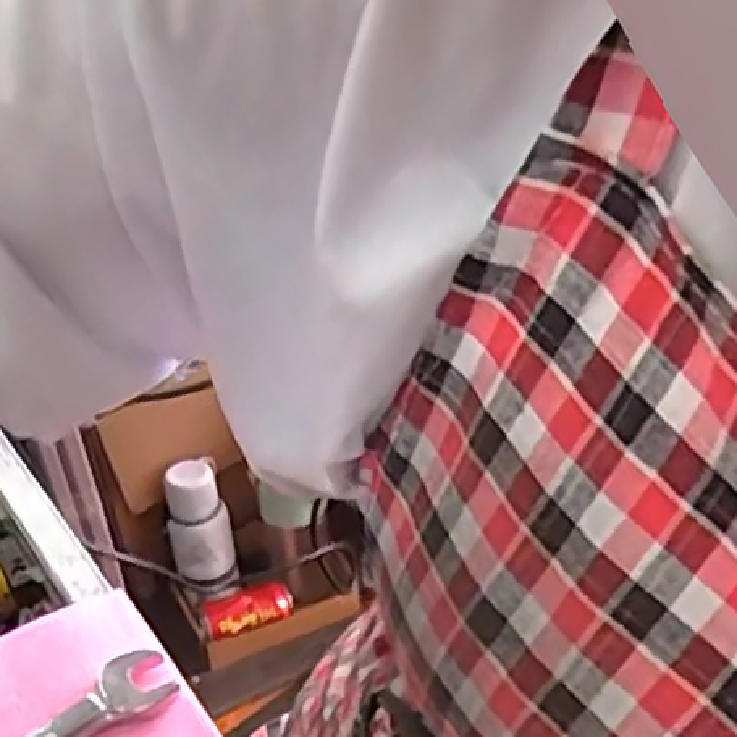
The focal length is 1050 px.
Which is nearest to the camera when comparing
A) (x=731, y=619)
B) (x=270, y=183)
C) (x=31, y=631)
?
(x=731, y=619)

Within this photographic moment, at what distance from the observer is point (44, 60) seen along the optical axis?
0.816 feet

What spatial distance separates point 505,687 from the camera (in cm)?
23.7

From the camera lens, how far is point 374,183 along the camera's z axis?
0.239 m

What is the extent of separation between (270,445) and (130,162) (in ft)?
0.299

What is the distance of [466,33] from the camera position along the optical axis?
227 millimetres

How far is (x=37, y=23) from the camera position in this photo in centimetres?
24.6

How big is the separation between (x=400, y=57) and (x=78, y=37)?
75 millimetres

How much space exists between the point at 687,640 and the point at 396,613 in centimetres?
7.7

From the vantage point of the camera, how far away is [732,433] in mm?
204

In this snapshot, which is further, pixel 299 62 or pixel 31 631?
pixel 31 631

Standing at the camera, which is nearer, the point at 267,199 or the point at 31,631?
the point at 267,199

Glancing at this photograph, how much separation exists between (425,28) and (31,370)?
0.502ft

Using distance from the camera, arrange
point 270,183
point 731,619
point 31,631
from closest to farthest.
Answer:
point 731,619, point 270,183, point 31,631

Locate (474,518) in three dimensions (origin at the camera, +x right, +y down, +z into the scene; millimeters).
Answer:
(24, 35, 243)

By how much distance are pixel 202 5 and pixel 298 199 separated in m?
0.049

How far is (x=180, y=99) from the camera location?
0.245m

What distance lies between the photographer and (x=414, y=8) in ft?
0.735

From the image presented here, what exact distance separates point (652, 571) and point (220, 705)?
1.104 meters

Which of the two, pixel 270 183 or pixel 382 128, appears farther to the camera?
pixel 270 183

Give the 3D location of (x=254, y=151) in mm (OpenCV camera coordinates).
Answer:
(-27, -50, 252)

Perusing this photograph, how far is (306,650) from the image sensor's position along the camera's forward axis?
128.8 cm

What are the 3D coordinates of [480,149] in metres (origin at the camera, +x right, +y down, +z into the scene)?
(0.022, -0.045, 0.239)
